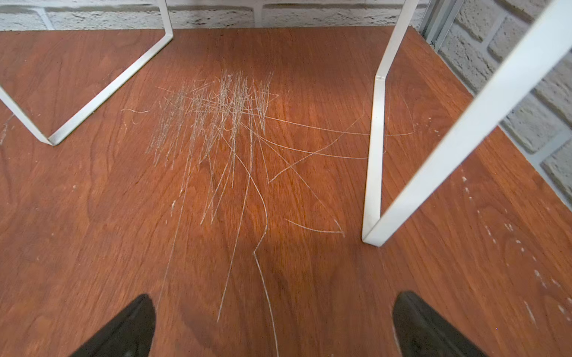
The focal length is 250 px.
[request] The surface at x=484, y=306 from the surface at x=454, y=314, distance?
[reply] 0.022 metres
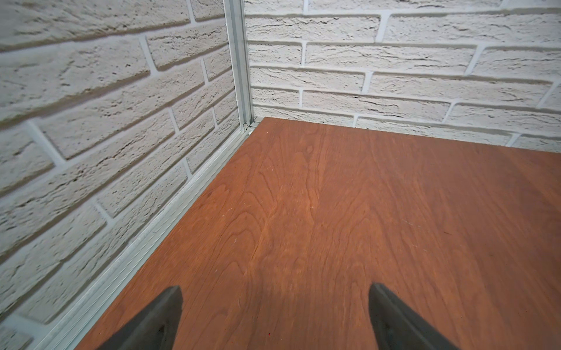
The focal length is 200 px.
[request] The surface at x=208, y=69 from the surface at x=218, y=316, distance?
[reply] 0.384 metres
